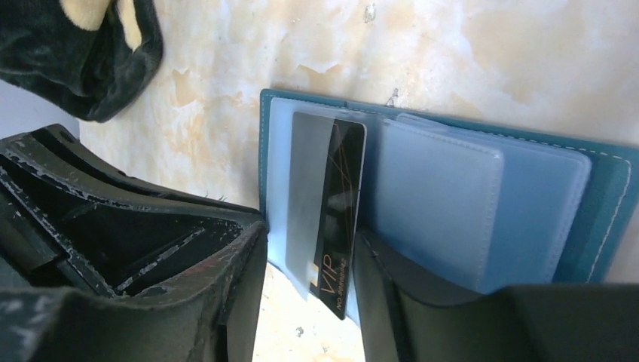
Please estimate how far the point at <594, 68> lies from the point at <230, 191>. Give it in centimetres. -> About 20.1 cm
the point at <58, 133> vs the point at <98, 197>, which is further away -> The point at <58, 133>
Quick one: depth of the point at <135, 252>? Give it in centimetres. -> About 15.6 cm
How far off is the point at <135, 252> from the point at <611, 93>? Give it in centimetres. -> About 19.1 cm
